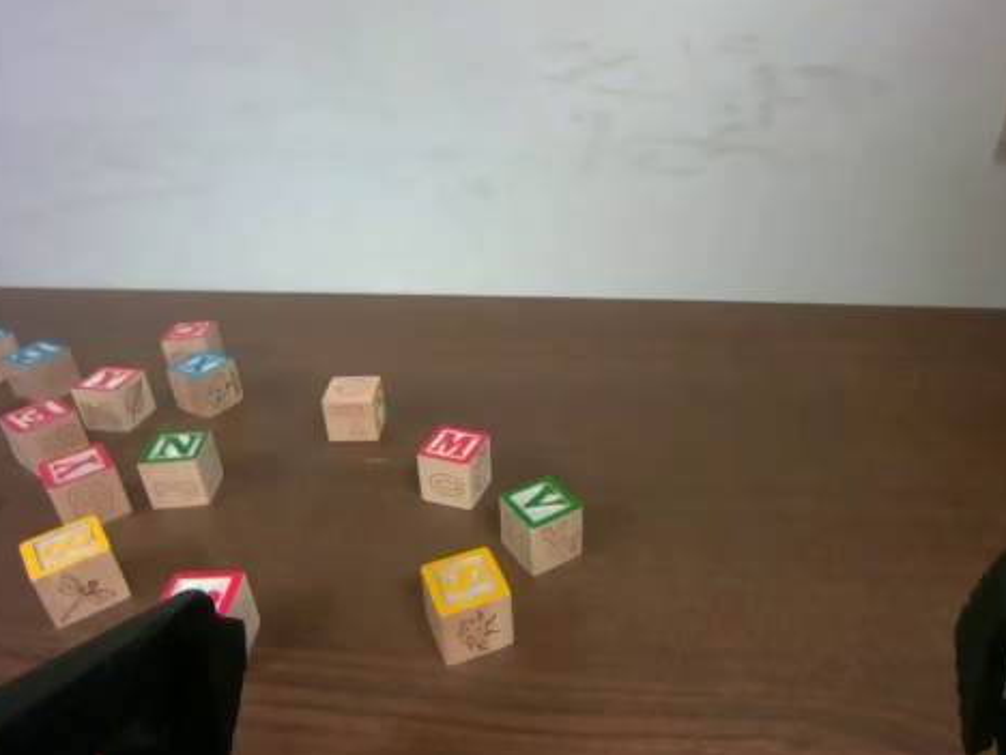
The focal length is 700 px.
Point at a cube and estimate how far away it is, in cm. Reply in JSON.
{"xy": [179, 459], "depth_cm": 36.7}
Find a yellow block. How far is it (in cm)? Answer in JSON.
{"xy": [467, 583], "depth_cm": 29.3}
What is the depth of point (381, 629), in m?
0.31
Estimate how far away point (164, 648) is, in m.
0.08
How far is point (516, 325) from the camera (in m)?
0.58
